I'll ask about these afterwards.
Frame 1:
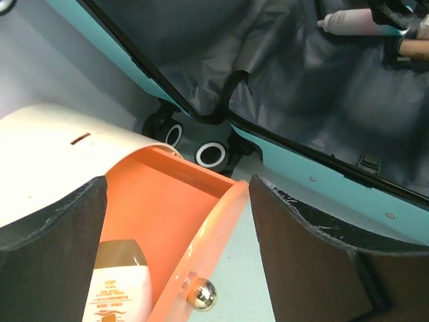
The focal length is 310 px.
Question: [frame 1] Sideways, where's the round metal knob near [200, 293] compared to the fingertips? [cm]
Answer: 1.7 to the right

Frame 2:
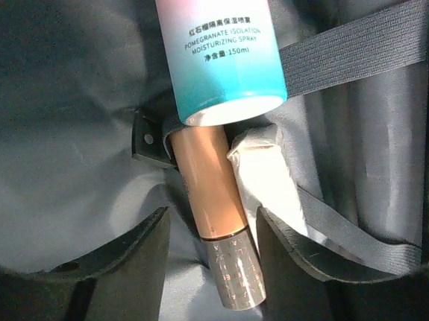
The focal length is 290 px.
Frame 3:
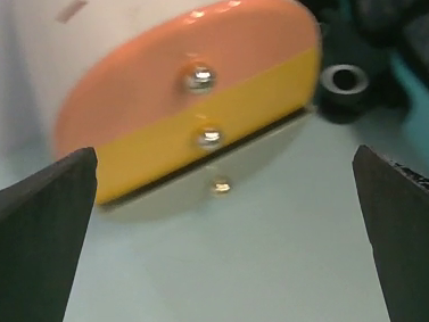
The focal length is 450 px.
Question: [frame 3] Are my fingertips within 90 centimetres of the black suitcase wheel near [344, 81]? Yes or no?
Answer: Yes.

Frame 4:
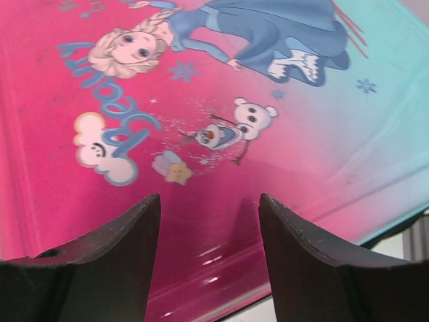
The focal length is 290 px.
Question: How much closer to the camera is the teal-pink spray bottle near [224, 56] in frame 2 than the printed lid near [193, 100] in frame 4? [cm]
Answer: 10.5

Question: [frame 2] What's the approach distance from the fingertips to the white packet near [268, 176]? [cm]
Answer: 1.4

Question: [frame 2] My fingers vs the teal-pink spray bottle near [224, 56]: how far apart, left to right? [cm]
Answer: 0.4 to the right

